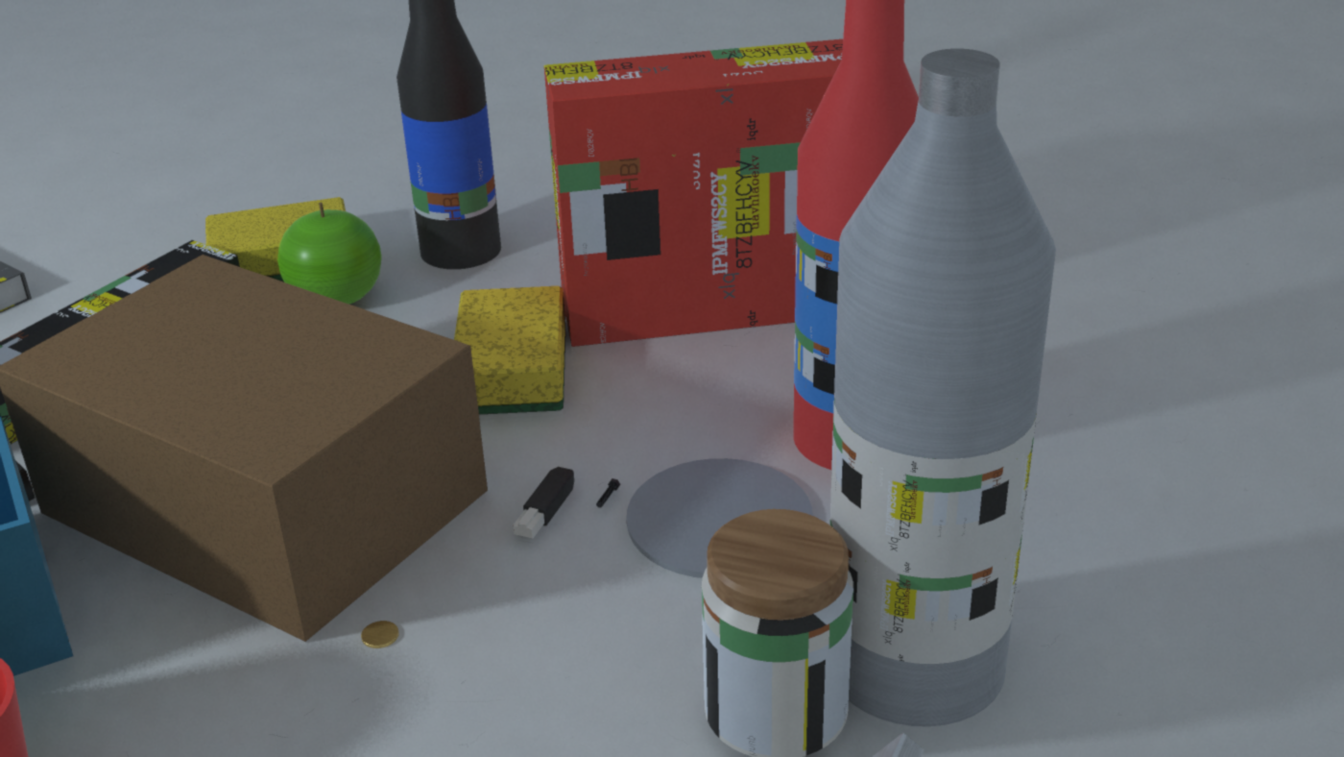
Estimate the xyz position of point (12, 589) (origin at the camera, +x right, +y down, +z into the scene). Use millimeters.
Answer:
(-320, 102, 744)

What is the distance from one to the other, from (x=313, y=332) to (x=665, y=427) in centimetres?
22.0

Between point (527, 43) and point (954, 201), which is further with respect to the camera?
point (527, 43)

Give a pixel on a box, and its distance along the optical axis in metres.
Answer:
(251, 438), 0.762 metres

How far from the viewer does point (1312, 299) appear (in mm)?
1039

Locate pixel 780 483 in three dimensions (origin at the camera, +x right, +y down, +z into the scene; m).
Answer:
(0.062, 0.060, 0.876)

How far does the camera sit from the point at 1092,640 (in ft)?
2.512

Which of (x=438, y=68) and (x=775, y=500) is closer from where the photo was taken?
(x=775, y=500)

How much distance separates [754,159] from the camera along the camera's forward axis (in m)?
0.963

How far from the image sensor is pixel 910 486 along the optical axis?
2.122 feet

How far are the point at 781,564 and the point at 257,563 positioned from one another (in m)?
0.277

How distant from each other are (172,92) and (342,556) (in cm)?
77.8

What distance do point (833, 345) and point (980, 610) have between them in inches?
8.13

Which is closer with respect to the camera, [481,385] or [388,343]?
[388,343]

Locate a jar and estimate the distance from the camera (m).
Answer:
[777, 633], 0.657 m

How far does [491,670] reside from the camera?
0.761m

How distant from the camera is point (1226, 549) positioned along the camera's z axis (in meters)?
0.821

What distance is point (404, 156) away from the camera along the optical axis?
1.281m

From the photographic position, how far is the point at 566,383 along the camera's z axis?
38.53 inches
